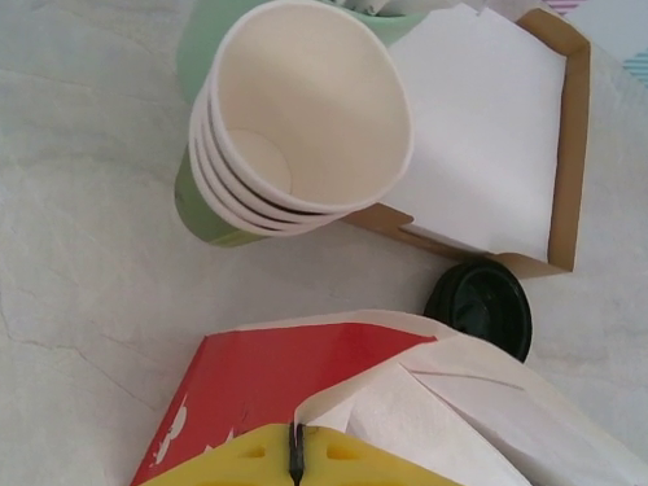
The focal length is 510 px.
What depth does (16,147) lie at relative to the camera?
0.290 metres

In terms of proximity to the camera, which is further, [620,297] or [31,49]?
[620,297]

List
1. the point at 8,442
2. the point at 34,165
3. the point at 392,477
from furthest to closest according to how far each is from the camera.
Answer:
the point at 34,165
the point at 8,442
the point at 392,477

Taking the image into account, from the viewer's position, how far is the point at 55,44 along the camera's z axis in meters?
0.310

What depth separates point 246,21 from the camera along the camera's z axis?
194mm

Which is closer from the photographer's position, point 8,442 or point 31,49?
point 8,442

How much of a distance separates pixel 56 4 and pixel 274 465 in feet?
1.127

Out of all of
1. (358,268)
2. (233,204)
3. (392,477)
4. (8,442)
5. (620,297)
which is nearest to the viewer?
(392,477)

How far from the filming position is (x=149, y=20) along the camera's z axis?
0.341m

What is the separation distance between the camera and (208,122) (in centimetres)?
19.7

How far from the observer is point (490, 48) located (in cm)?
42.1

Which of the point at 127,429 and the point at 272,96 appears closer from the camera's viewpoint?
the point at 272,96

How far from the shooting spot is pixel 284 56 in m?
0.228

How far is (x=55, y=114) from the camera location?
0.994 feet

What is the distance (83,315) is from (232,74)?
0.170 metres

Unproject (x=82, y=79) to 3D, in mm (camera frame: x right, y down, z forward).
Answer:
(-152, -103, 314)

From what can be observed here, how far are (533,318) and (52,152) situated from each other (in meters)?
0.394

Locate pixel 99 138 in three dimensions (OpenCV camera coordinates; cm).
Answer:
(-14.1, -6.6, 31.2)

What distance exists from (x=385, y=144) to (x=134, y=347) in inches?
7.51

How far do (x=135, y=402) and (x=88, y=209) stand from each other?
4.72 inches

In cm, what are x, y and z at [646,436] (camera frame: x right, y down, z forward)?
(30.3, 18.2, 48.6)

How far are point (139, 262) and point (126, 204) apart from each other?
3.8cm

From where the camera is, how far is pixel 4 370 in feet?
0.875
